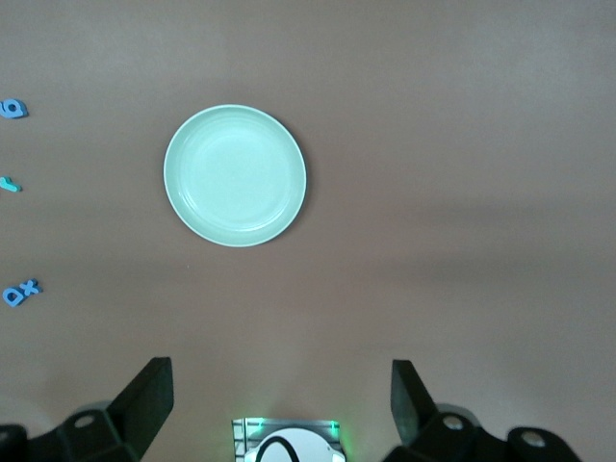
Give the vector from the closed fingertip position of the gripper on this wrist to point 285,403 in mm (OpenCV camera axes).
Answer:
(-34, 247, 500)

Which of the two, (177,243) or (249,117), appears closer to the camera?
(249,117)

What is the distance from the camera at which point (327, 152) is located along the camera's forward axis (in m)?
0.529

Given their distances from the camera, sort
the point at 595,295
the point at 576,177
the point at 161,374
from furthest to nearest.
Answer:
1. the point at 595,295
2. the point at 576,177
3. the point at 161,374

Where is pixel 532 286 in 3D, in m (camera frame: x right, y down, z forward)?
(0.351, 0.085, 0.583)

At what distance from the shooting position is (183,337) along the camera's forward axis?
0.628m

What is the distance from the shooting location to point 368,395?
65.5cm

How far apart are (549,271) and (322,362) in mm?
390

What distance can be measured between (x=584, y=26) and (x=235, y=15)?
0.448 m

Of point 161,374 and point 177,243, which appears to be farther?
point 177,243

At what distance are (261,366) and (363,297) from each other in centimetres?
21.6

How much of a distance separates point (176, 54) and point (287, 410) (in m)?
0.602

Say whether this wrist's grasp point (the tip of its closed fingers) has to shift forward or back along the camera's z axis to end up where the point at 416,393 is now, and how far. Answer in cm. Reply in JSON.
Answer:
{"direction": "back", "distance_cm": 4.3}

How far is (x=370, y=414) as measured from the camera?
667mm

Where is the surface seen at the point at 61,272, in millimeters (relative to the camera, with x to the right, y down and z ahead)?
(-403, 65, 596)

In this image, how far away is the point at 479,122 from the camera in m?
0.512

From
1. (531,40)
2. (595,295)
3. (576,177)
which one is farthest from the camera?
(595,295)

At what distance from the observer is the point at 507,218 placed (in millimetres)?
552

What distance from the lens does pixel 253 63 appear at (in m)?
0.495

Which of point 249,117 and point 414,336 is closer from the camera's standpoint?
point 249,117

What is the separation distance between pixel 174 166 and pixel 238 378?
37.7 cm

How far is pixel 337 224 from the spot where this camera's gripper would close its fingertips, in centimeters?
40.7

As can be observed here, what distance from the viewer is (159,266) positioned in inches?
23.17

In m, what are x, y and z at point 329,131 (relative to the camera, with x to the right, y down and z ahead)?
(0.027, -0.141, 0.520)

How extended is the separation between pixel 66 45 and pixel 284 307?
0.481 metres

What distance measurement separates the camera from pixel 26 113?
1.698 feet

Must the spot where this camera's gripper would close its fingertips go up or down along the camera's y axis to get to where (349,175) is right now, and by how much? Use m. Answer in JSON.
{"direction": "up", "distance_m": 0.142}
